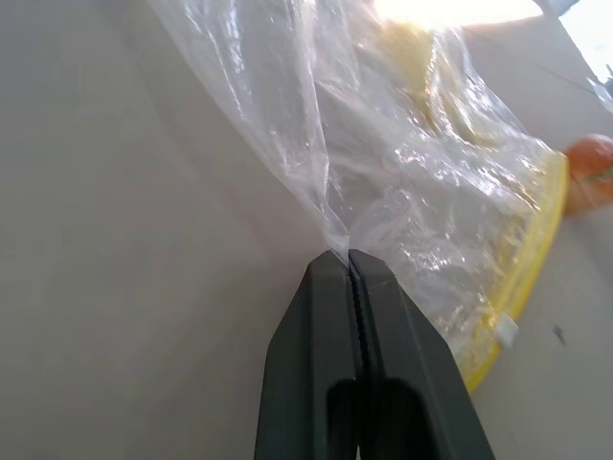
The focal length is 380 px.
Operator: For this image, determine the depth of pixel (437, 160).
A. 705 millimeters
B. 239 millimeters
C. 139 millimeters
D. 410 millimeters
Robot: C
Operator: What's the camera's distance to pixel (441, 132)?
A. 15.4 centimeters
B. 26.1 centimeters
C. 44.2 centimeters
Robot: A
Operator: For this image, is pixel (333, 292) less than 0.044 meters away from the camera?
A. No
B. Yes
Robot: A
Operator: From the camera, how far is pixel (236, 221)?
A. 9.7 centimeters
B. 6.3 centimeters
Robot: A
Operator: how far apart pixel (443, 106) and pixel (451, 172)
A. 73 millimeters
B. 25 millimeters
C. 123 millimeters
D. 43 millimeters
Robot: D
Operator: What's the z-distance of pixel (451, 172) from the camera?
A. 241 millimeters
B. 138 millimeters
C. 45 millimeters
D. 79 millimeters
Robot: B
